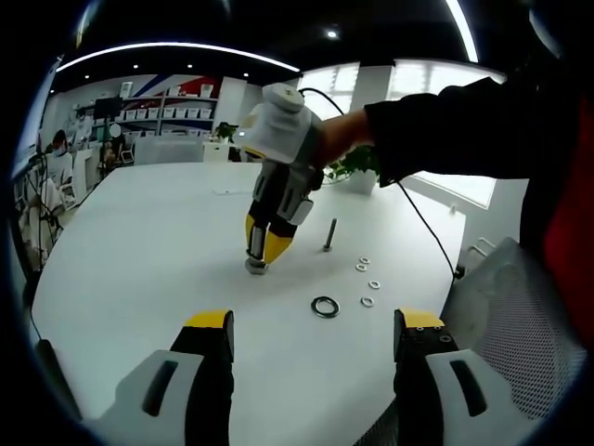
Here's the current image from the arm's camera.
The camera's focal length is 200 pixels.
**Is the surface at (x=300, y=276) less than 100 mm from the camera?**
No.

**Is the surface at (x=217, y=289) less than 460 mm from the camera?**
Yes.

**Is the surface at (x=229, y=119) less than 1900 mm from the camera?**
No.

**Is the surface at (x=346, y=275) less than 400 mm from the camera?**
Yes.

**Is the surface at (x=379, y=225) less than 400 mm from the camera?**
No.

